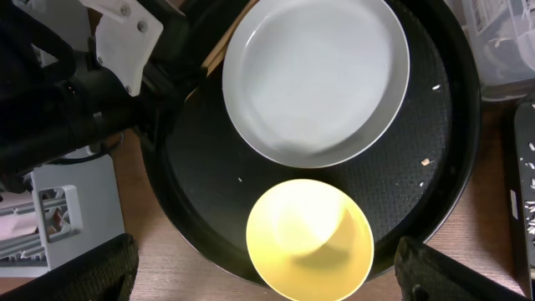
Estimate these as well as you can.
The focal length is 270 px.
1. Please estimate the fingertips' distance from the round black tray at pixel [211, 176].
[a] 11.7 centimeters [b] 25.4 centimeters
b
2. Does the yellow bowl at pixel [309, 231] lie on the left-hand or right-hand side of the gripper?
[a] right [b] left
a
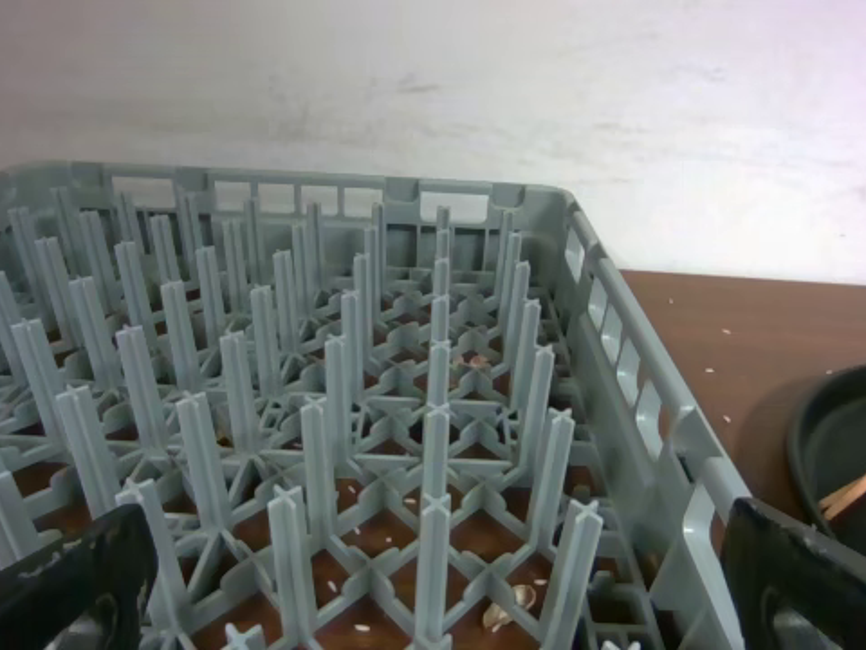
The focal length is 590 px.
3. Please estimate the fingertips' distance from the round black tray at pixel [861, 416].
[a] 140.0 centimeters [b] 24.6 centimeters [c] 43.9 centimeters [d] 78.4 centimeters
c
